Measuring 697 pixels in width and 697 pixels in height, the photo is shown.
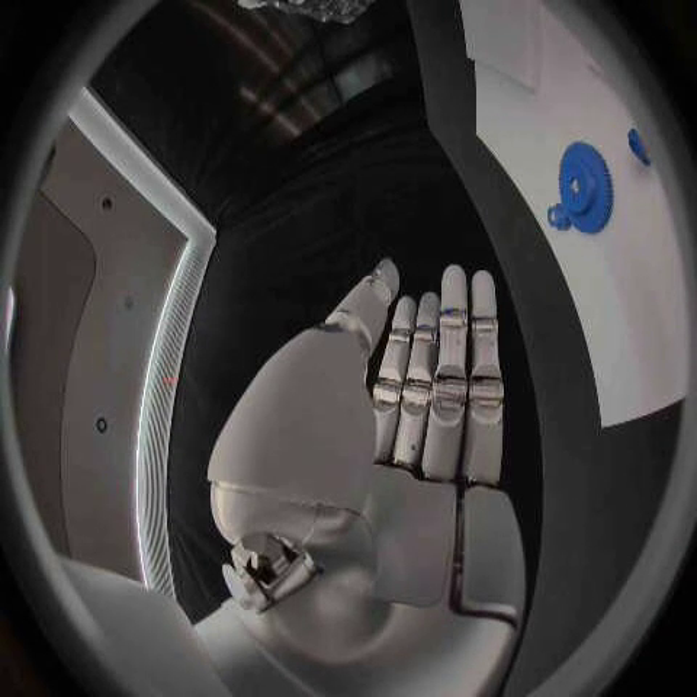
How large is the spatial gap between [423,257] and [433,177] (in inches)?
14.84

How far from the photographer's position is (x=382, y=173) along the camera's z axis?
2.828 feet

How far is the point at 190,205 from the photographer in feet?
4.368

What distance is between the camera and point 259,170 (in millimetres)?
1110

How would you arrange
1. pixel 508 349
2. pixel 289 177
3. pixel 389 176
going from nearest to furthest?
pixel 508 349 < pixel 389 176 < pixel 289 177

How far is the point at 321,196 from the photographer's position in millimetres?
1008

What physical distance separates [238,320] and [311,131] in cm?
101.5

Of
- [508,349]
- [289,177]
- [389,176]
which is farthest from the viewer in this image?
[289,177]

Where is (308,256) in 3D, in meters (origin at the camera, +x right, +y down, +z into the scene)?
(-0.214, -0.374, 0.936)

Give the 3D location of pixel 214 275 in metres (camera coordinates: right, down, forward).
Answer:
(-1.170, -0.511, 1.411)

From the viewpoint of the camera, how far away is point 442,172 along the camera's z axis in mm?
723

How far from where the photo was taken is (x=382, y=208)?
812 mm

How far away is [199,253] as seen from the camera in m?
1.479

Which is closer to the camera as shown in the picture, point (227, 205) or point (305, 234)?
point (305, 234)

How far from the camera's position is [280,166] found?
109.1cm

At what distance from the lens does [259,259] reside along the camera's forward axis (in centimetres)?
113.2

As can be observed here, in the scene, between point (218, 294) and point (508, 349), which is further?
point (218, 294)

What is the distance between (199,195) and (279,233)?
3.428 ft

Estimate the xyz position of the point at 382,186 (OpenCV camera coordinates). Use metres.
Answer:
(0.153, -0.641, 0.841)

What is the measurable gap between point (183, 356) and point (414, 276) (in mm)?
1864

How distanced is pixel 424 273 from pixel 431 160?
55.0 centimetres

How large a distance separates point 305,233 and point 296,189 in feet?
1.324

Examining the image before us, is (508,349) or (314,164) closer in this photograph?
(508,349)
